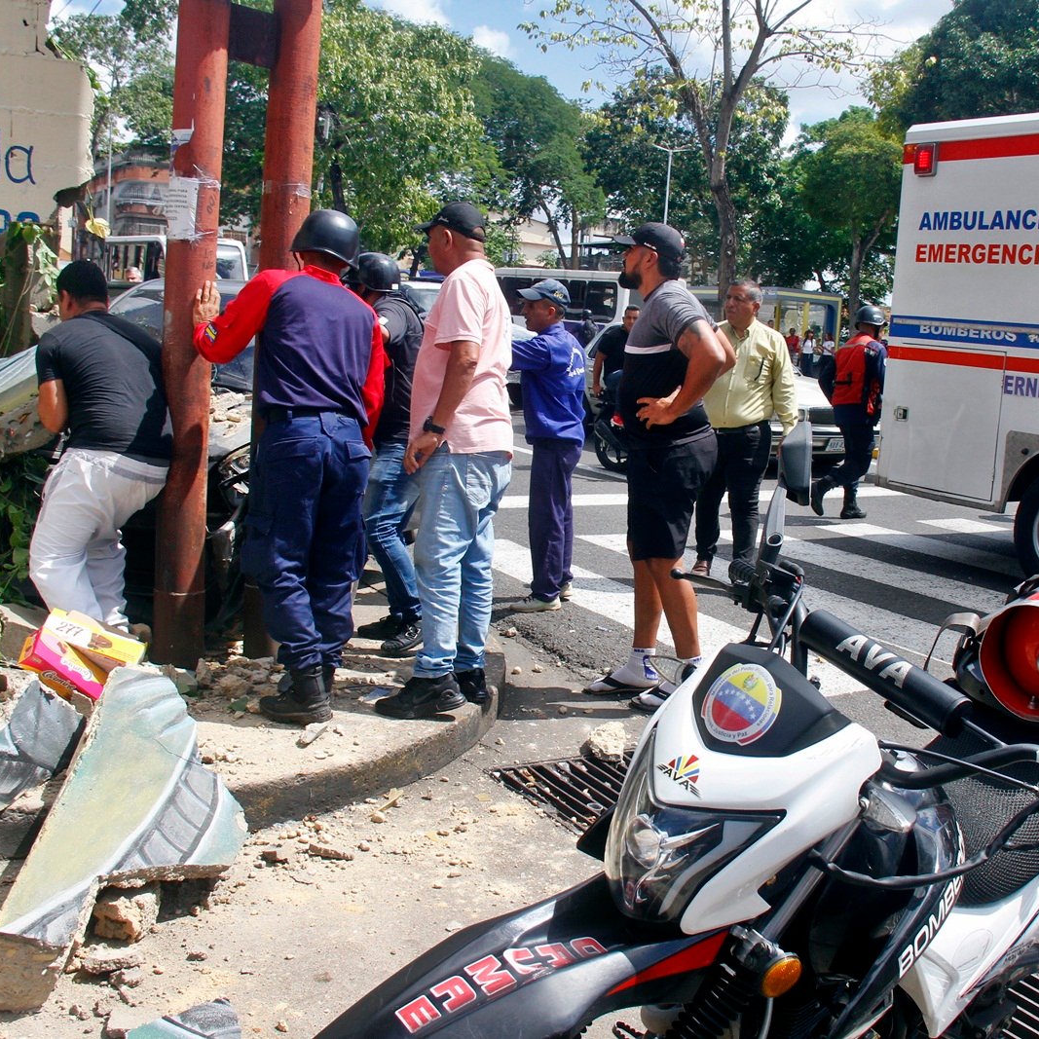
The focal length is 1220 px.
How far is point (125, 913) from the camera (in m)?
3.215
